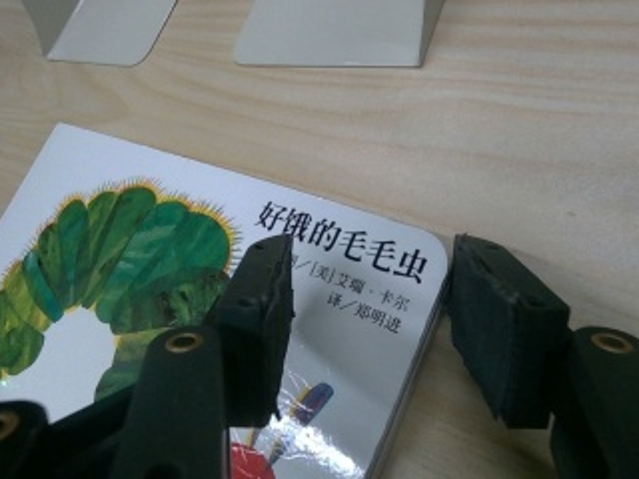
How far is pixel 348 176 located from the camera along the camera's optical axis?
0.455 ft

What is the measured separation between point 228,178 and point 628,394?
115 mm

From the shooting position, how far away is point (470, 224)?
117 mm

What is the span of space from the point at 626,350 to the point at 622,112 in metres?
0.076

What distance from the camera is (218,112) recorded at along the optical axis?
17.5cm

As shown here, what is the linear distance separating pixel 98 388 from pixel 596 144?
15.4 cm

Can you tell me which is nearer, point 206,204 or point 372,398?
point 372,398

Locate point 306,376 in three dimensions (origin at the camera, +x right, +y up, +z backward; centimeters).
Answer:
(-0.3, -3.4, -10.8)

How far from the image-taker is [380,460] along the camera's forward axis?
0.100m

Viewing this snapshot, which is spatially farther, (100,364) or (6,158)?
(6,158)

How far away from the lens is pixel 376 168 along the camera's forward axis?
135mm

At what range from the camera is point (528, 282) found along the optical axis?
0.071 metres

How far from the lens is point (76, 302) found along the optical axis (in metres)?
0.149

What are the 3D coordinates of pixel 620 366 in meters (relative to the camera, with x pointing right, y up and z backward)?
(0.042, -0.018, -0.059)

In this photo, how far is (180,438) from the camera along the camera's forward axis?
0.153 ft

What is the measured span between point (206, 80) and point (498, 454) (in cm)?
17.1

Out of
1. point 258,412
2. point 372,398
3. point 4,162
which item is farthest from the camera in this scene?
point 4,162

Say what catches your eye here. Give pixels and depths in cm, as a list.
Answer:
- feet (332,30): 16.3 cm
- book (140,260): 14.2 cm
